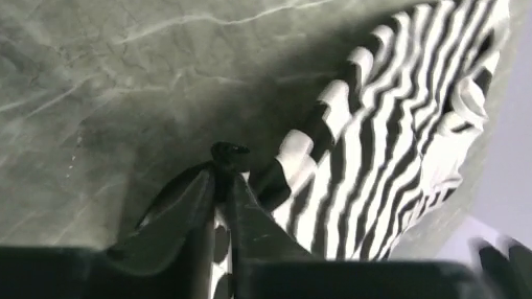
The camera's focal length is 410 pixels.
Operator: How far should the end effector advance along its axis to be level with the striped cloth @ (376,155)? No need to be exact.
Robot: 14 centimetres
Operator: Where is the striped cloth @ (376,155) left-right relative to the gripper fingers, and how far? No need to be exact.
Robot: right 13 centimetres
